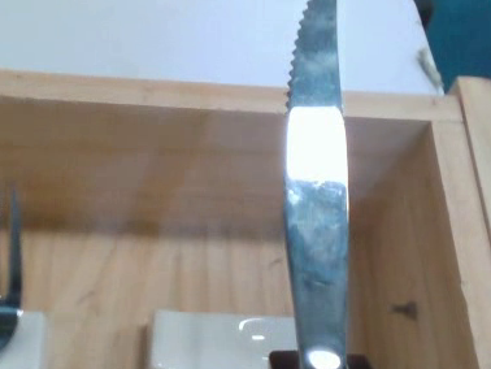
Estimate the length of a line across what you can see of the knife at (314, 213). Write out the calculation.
True size: about 1.5 cm
Edge pixels: (285, 214), (347, 213)
Size in pixels = sqrt((347 - 285)^2 + (214 - 213)^2) = 62 px
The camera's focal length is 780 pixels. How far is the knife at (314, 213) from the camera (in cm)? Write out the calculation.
Distance = focal length * true size / size in pixels = 780 * 1.5 / 62 = 18.9 cm
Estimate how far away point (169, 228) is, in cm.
40.4
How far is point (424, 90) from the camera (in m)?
0.509
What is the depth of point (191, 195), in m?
0.383
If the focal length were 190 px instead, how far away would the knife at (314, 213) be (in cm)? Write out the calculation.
Distance = focal length * true size / size in pixels = 190 * 1.5 / 62 = 4.6 cm
